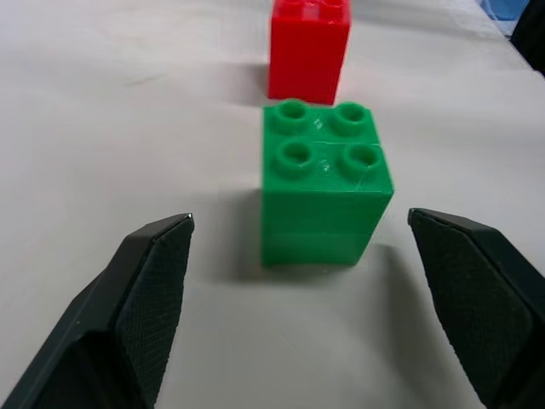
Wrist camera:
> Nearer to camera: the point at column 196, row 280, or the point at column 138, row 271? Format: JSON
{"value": "point at column 138, row 271"}
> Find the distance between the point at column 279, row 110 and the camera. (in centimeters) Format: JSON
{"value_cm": 9.8}
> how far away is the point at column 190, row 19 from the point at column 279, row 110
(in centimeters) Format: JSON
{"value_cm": 15.9}
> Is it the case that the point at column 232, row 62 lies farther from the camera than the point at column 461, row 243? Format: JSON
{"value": true}
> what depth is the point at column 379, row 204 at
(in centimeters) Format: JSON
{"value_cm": 8.6}
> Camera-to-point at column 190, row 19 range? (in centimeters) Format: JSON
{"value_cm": 21.5}
